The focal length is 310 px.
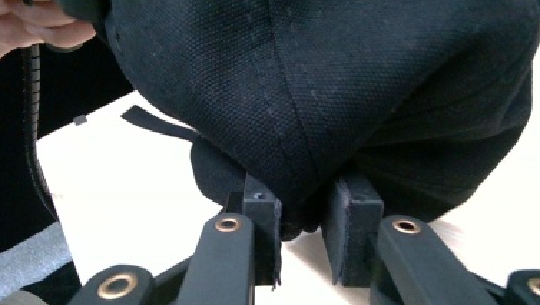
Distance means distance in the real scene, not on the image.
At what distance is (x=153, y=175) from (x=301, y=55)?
322 millimetres

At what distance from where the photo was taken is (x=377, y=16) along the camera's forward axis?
7.2cm

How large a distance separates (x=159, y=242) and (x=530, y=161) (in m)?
0.299

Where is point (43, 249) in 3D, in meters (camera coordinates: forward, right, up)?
(1.160, -0.859, -0.370)

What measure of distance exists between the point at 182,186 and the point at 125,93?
3.476 ft

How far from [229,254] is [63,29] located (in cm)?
21.4

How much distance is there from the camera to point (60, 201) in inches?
14.52

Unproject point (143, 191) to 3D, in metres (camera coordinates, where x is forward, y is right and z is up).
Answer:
(0.337, -0.137, -0.042)

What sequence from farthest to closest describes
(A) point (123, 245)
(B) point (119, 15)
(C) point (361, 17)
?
(A) point (123, 245), (B) point (119, 15), (C) point (361, 17)

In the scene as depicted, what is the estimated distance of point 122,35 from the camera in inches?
4.33

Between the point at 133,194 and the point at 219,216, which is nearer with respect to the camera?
the point at 219,216

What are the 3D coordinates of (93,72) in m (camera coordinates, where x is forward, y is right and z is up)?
(1.129, -0.648, 0.295)

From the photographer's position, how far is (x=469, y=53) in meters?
0.072

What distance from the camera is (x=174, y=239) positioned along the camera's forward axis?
26.5 cm

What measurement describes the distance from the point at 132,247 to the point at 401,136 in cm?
25.9

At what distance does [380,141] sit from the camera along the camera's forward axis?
0.090 meters

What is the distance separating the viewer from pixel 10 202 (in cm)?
110.8

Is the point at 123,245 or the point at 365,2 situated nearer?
the point at 365,2

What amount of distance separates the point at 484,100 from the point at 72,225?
369 mm

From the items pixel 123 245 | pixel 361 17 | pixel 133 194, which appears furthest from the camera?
pixel 133 194

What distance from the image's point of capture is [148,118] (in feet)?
1.641

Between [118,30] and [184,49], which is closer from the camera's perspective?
[184,49]

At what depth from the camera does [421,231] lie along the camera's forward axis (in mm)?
69
